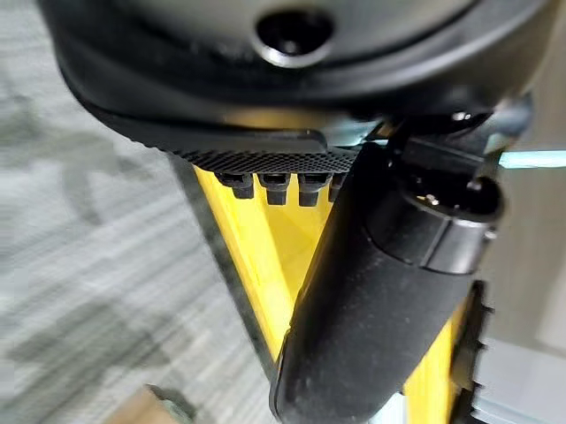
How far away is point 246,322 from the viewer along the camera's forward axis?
0.876 m

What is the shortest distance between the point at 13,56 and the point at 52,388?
601 mm

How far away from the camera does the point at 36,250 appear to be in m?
0.475

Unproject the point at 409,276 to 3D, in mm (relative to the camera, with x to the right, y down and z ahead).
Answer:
(29, 14, 70)

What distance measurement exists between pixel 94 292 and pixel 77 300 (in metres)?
0.029

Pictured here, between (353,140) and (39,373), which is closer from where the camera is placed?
(353,140)

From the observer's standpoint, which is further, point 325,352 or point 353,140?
point 325,352

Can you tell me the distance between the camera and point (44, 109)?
454 millimetres

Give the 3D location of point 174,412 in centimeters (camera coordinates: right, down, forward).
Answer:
(-27.9, 42.9, 60.6)

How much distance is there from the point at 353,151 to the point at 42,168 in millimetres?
608

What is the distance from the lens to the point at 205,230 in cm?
71.4

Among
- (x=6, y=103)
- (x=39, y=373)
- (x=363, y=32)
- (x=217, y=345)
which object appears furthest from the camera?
(x=217, y=345)

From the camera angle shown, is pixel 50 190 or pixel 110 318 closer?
pixel 50 190

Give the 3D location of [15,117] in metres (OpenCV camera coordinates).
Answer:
(-0.463, -0.173, 0.429)

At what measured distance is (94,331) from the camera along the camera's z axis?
0.557 metres

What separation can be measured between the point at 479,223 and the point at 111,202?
646 mm

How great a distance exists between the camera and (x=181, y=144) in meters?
0.067

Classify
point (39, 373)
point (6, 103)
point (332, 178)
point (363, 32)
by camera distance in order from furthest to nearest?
point (39, 373) → point (6, 103) → point (332, 178) → point (363, 32)

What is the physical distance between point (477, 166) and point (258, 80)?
55mm

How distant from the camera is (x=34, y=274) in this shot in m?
0.476

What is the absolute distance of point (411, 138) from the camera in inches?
2.52

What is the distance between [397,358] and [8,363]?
2.281ft

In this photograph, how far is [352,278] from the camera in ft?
0.248
